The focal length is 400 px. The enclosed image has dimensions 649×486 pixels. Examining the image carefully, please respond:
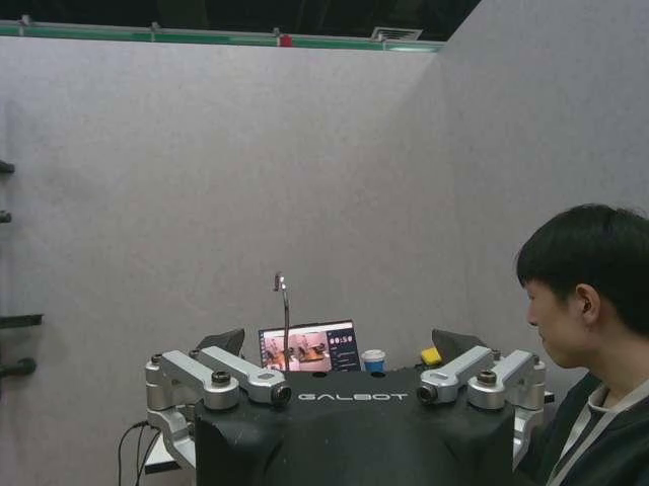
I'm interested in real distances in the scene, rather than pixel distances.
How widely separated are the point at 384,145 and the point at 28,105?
1412mm

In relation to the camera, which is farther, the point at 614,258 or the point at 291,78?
the point at 291,78

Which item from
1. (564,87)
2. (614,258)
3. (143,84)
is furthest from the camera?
(143,84)

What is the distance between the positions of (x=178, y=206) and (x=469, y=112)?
1.248 meters

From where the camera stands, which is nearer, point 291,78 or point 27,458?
point 27,458

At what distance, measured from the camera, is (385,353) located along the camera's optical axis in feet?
5.395

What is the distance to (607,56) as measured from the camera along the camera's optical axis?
1.042 metres

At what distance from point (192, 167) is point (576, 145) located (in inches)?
52.33

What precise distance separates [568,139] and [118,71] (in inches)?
64.31

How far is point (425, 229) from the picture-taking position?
1.747 meters

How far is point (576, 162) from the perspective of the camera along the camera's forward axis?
1.158 m

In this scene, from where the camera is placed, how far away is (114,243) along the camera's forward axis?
4.873ft

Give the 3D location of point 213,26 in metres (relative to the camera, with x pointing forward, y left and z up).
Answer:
(4.141, 1.124, 2.300)

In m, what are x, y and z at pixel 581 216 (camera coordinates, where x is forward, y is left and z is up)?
(0.595, -0.395, 0.044)

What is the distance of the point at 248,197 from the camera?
1.606m

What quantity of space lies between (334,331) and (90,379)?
0.895m

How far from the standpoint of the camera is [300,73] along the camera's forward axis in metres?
1.711

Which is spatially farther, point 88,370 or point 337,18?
point 337,18

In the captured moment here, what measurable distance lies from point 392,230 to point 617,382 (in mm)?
1171

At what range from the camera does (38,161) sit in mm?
1464

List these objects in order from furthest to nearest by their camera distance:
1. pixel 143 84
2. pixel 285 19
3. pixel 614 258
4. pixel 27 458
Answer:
pixel 285 19, pixel 143 84, pixel 27 458, pixel 614 258

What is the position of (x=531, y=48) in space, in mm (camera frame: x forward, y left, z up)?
(1296, -697, 651)

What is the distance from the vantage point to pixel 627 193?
101.4cm
